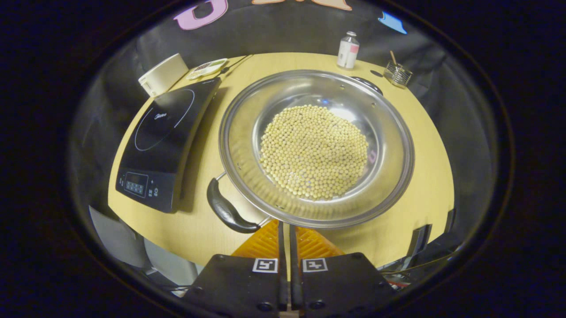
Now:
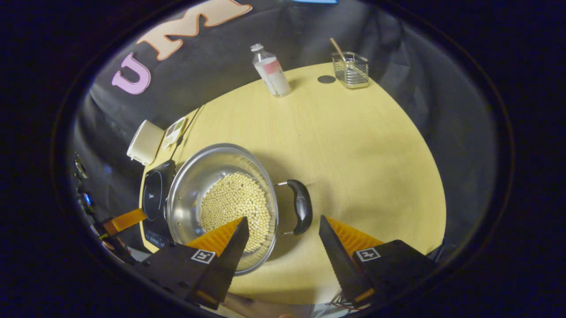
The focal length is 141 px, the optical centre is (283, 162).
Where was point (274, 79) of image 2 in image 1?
[351, 56]
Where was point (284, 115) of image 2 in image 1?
hidden
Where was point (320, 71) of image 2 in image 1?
[371, 67]
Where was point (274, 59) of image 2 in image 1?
[357, 45]
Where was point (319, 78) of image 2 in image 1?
[371, 71]
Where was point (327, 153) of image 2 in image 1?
hidden
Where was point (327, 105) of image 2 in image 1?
[381, 88]
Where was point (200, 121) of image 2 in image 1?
[250, 63]
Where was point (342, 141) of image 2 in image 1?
hidden
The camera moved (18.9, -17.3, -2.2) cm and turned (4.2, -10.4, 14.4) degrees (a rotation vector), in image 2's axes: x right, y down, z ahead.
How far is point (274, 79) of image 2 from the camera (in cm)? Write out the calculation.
In image 1: (351, 56)
Lens distortion: too large to triangulate
Depth ≈ 30.3 cm
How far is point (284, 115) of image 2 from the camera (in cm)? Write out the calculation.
In image 1: hidden, so can't triangulate
Depth ≈ 33.0 cm
